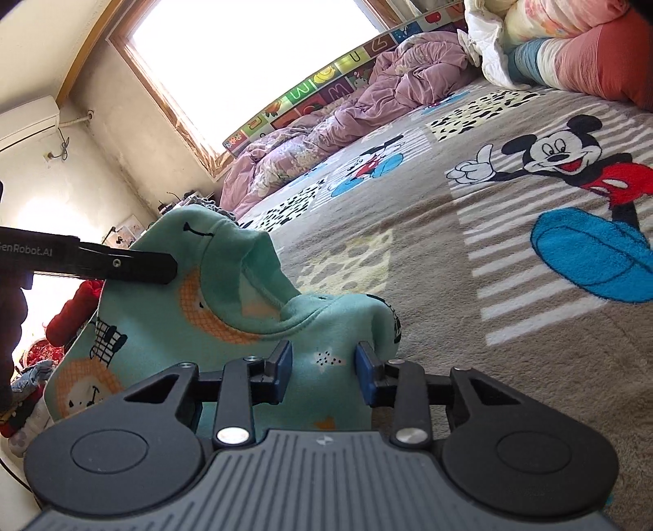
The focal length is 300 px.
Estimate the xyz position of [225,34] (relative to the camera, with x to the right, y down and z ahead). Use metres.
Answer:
(-0.599, -1.490, 1.364)

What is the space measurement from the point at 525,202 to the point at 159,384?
300 mm

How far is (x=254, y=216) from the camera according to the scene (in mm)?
1136

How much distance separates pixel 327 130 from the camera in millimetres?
1263

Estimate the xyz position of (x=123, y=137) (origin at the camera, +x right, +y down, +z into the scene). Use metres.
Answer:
(-1.557, -1.080, 1.818)

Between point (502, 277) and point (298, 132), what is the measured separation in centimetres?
147.9

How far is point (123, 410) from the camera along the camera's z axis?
0.057m

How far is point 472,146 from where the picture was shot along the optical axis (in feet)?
1.337

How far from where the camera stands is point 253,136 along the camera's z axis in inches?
64.97

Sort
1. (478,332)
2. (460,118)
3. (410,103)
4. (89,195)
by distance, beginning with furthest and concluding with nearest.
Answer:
(89,195)
(410,103)
(460,118)
(478,332)

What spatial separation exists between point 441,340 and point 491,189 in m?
0.194

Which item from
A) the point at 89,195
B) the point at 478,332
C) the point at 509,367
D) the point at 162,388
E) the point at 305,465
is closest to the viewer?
the point at 305,465

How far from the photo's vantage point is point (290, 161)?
1.351m

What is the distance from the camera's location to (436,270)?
244 millimetres

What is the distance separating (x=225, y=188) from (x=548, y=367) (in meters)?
1.783

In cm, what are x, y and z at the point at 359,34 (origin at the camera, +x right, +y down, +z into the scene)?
(20.4, -134.3, 129.7)

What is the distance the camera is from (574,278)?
143 millimetres

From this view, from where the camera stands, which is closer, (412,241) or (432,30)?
(412,241)

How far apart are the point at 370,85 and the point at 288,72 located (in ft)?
1.849

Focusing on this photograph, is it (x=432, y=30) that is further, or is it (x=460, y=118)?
(x=432, y=30)

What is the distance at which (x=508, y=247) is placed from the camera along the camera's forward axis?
0.207m

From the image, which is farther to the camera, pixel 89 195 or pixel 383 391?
pixel 89 195

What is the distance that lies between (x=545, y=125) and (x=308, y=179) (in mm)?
863
